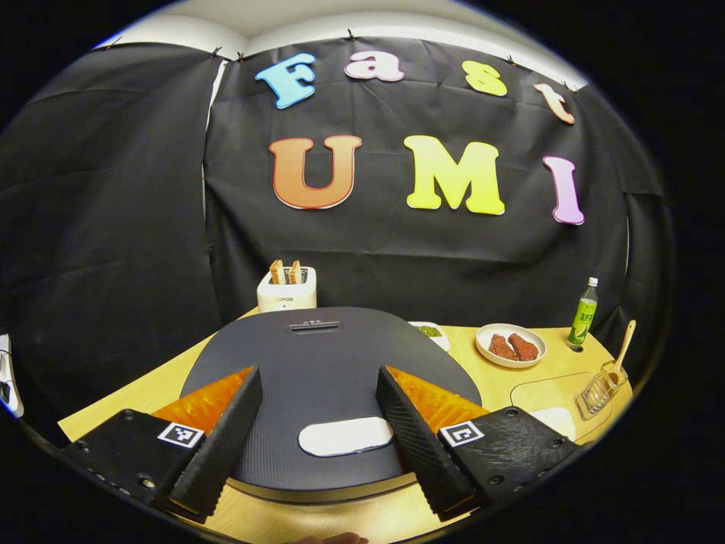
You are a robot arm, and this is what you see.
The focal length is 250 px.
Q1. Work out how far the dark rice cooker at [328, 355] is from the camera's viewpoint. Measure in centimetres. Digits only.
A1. 18.4

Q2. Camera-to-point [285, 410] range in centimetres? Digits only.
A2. 11.8

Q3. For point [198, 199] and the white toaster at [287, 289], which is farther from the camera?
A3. point [198, 199]

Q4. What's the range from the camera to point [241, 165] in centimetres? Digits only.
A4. 67.3

